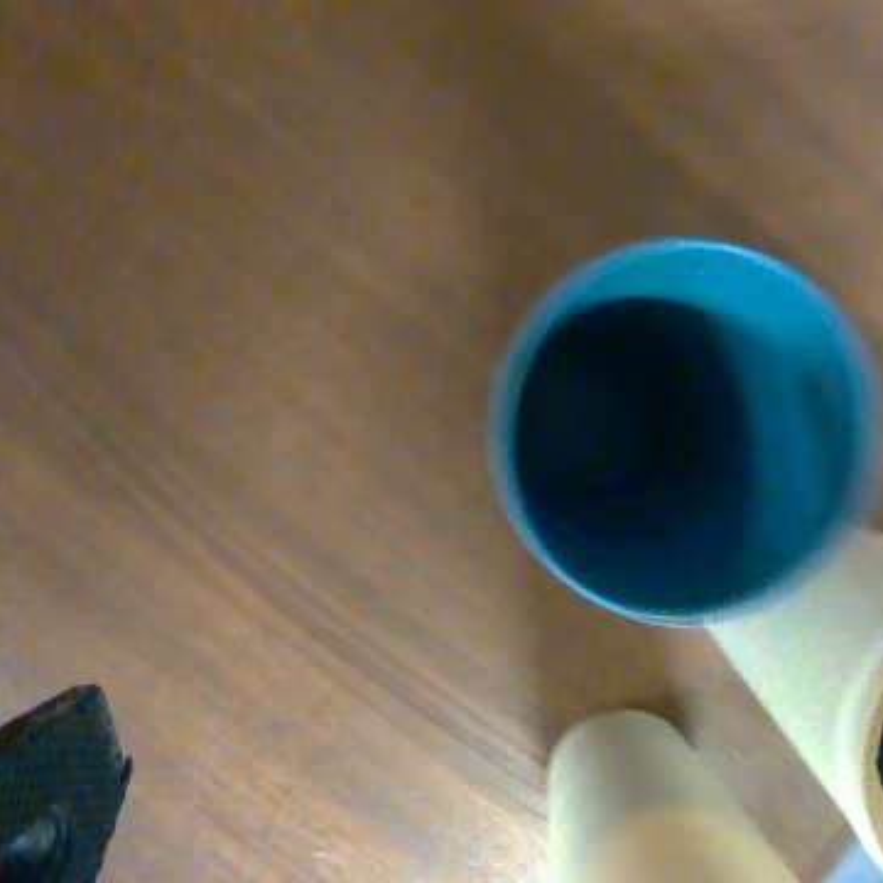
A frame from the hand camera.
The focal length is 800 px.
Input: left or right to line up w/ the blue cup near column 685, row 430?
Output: right
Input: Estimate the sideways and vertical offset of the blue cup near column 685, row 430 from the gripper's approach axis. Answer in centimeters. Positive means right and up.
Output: (7.1, -6.5)
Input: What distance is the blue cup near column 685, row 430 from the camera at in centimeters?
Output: 32.2
